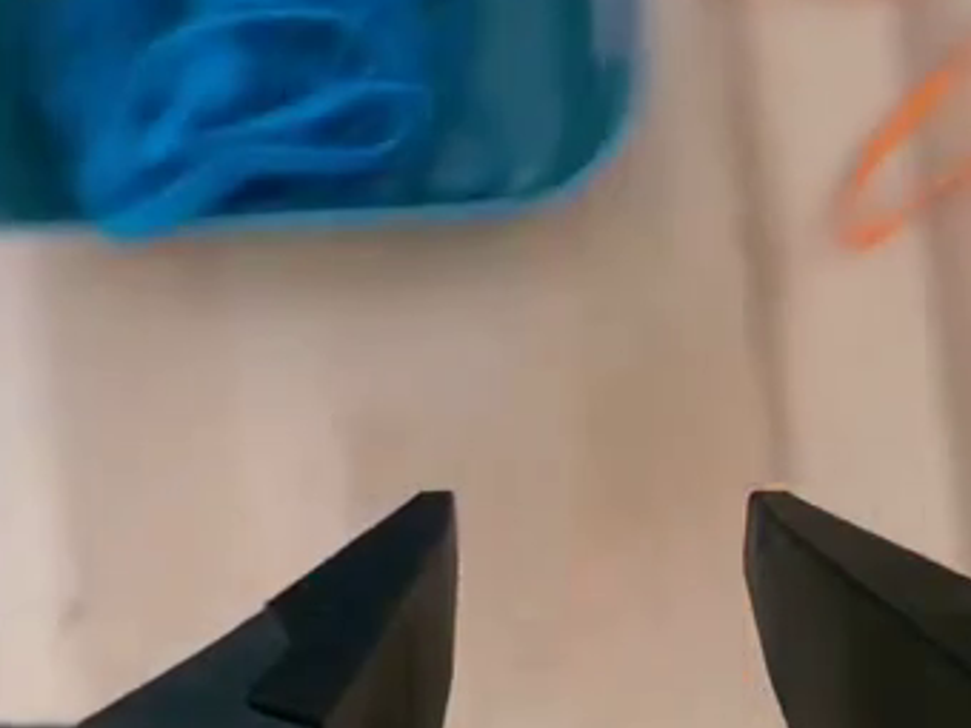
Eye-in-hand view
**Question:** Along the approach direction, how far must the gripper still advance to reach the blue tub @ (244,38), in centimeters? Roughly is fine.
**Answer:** 13 cm

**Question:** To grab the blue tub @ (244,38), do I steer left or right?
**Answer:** Left

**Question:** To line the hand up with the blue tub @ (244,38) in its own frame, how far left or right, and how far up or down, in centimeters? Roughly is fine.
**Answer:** 7 cm to the left and 6 cm up

